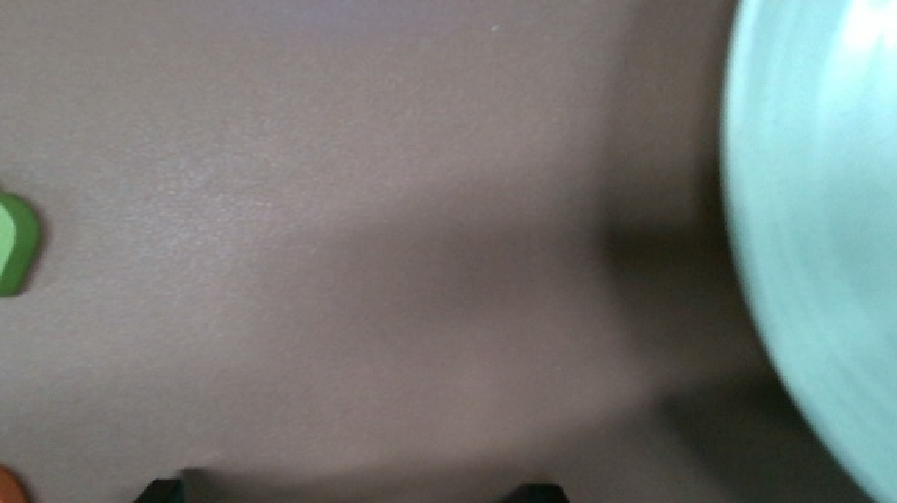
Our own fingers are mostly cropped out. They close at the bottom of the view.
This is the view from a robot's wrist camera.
1. Euclidean distance, fingertips → the mint green plate seen at column 811, row 74? In m, please.
0.144
